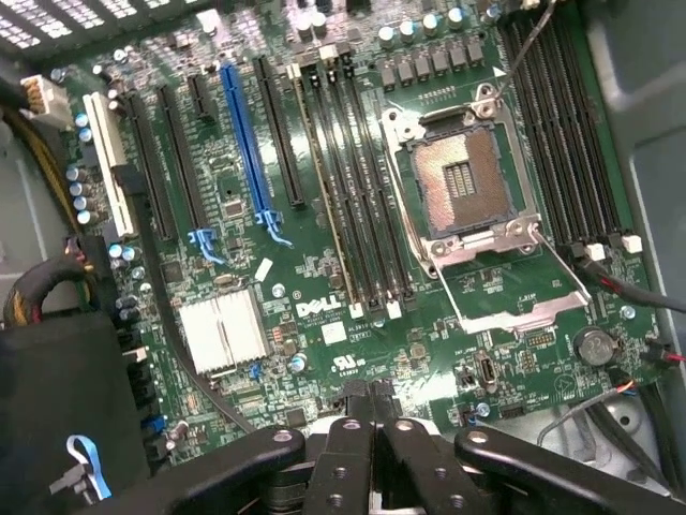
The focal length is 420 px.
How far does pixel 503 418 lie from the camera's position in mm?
249

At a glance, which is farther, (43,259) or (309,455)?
(43,259)

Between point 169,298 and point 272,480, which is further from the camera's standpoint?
point 169,298

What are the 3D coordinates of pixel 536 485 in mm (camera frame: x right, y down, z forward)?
(41, 46, 87)

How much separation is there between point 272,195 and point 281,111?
0.05 m

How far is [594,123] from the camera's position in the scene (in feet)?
0.79

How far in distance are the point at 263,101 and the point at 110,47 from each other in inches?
4.16

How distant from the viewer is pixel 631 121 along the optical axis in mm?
228

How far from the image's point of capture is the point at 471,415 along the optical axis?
23.9 centimetres

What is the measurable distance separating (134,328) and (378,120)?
197 mm

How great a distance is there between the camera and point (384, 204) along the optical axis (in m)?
0.25

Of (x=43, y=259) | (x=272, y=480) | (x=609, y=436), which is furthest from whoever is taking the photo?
(x=609, y=436)

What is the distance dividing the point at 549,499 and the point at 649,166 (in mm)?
210

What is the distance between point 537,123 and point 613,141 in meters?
0.05

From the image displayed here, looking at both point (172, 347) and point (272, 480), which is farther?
point (172, 347)

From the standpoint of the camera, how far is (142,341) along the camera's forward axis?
0.859ft

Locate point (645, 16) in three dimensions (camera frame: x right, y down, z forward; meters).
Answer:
(0.148, -0.120, 0.204)

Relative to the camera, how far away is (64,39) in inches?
9.83

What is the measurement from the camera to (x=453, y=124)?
0.25 m

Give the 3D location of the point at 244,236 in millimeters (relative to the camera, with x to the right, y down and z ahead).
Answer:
(-59, -16, 257)

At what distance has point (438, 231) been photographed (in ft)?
0.81

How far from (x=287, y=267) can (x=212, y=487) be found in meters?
0.18

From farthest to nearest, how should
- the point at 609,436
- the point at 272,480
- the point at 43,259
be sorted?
the point at 609,436
the point at 43,259
the point at 272,480
